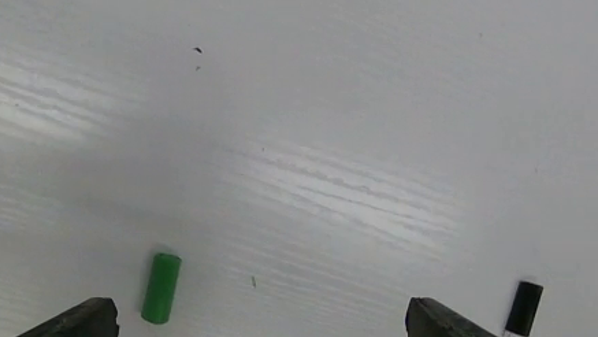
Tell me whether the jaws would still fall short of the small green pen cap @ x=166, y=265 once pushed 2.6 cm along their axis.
yes
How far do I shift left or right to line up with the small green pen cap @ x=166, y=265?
left by 45 mm
